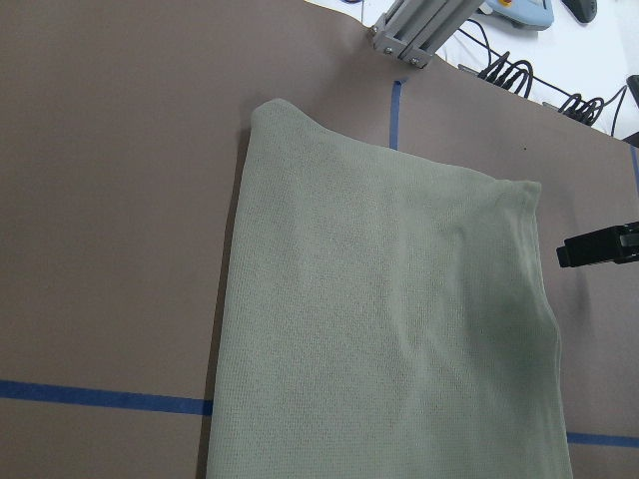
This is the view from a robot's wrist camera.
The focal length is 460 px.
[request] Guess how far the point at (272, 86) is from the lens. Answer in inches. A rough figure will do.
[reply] 17 in
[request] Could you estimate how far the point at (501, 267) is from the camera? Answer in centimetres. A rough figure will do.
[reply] 48 cm
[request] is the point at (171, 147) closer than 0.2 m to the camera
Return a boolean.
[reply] false
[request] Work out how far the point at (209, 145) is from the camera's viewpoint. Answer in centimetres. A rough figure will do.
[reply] 39 cm
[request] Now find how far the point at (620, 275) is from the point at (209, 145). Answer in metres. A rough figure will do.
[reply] 0.51 m
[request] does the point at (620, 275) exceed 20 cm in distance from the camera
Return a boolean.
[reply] true
